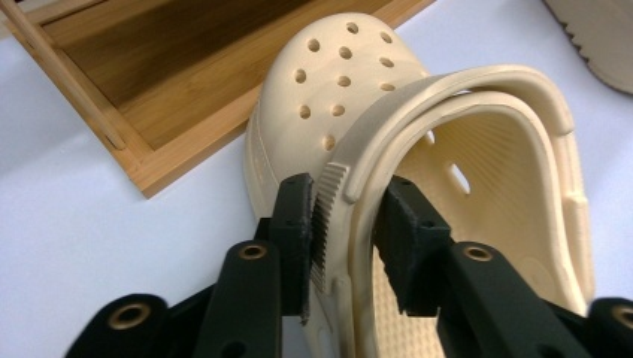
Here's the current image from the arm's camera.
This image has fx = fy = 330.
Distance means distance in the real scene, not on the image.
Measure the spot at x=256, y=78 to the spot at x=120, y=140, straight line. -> ~0.10 metres
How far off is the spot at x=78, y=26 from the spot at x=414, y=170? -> ~0.30 metres
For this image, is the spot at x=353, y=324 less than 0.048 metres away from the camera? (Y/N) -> N
